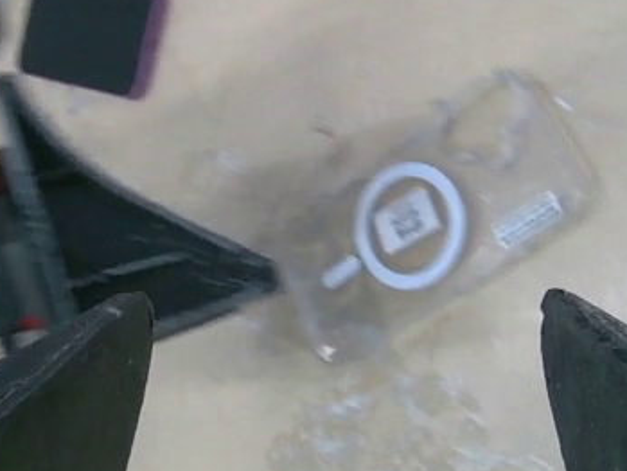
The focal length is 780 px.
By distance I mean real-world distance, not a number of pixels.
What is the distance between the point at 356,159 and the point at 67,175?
15.3 centimetres

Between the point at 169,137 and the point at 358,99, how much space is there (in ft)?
0.462

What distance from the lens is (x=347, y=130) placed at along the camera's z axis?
385 mm

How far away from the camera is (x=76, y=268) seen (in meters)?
0.266

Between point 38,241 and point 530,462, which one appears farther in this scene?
point 530,462

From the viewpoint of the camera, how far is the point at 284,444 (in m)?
0.397

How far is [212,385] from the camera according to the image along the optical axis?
1.416ft

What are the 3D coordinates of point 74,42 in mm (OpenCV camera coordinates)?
(-161, -131, 530)

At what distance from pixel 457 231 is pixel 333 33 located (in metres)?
0.129

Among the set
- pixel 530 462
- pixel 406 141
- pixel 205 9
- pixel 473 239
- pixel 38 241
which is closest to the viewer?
pixel 38 241

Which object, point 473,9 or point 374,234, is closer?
point 473,9

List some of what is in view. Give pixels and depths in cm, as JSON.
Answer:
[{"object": "phone case", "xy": [433, 214], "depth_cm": 34.7}]

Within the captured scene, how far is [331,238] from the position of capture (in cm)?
38.7

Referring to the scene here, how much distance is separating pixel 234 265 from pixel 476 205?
0.370 feet

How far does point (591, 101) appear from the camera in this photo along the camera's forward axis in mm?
307

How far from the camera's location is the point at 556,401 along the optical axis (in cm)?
13.5

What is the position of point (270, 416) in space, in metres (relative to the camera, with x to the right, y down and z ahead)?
(-0.022, 0.092, 0.404)

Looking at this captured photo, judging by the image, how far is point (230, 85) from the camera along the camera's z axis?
441 millimetres
